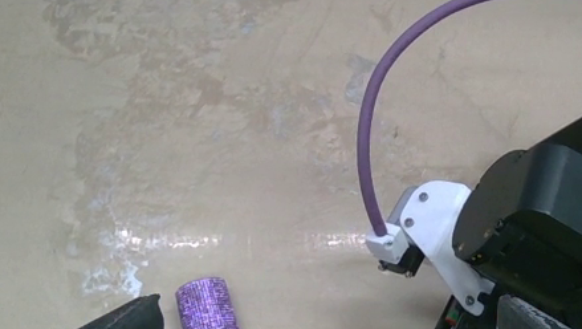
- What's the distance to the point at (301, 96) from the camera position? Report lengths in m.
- 0.523 m
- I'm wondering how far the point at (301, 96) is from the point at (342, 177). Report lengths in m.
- 0.087 m
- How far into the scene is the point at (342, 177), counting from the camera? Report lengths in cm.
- 48.7 cm
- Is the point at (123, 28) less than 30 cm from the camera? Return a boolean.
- false
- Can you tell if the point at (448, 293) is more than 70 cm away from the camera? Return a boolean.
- false
